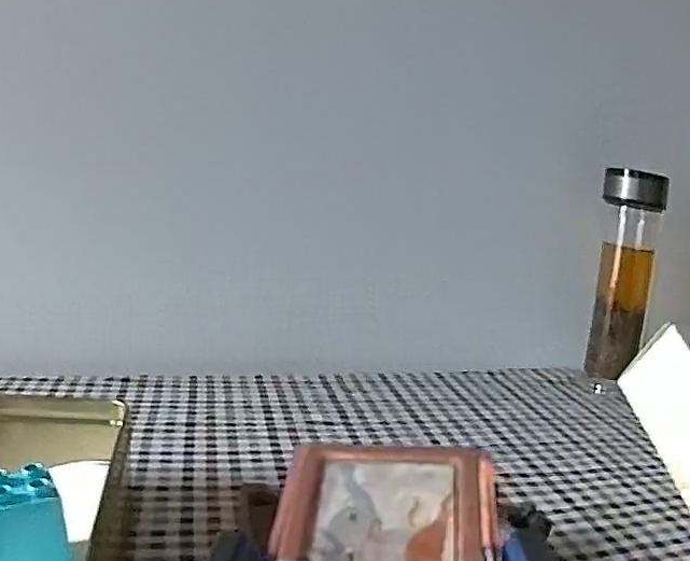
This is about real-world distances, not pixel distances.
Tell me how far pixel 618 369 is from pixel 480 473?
51.7 centimetres

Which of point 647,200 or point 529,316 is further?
point 529,316

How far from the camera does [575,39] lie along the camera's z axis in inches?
23.42

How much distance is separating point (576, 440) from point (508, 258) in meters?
0.208

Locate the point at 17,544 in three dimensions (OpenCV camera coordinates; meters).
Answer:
(-0.129, 0.097, 0.218)

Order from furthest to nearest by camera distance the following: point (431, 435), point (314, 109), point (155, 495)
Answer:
point (314, 109), point (431, 435), point (155, 495)

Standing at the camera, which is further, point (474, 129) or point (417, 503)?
point (474, 129)

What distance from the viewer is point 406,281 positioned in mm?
587

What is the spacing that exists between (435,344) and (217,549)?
513 millimetres

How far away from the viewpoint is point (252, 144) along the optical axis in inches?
20.98

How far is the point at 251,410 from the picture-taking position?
0.464 m

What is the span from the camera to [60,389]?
0.475 metres

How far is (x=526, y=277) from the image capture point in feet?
2.037

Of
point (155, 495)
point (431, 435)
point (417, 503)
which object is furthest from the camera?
point (431, 435)

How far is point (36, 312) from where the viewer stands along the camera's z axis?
50.5 centimetres

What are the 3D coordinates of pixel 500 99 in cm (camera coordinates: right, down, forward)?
(14.0, -17.0, 58.4)

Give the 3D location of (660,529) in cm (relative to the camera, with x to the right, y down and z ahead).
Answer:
(17.9, 13.6, 32.2)

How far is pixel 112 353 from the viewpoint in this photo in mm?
527

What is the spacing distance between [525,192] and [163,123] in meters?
0.333

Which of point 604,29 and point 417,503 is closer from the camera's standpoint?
point 417,503

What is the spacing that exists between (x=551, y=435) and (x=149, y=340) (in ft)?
1.091

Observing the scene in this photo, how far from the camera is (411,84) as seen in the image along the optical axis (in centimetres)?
55.9

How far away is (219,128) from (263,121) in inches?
1.44
